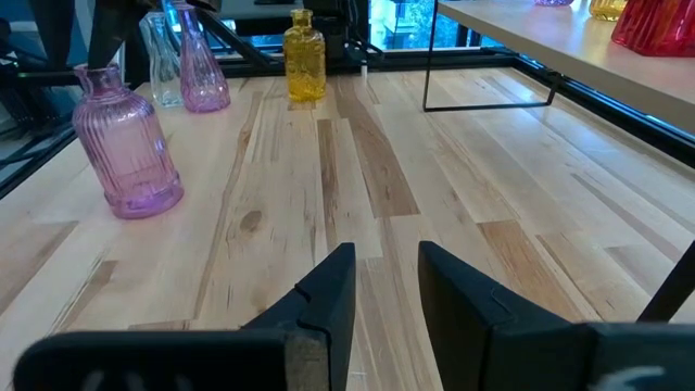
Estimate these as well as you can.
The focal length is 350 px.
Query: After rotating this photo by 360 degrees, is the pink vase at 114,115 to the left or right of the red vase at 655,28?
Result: left
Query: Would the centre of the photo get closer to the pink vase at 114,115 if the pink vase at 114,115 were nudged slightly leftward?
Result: no
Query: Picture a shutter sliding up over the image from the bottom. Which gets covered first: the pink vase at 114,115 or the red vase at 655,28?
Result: the pink vase
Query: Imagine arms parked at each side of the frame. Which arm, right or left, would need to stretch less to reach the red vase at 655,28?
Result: right
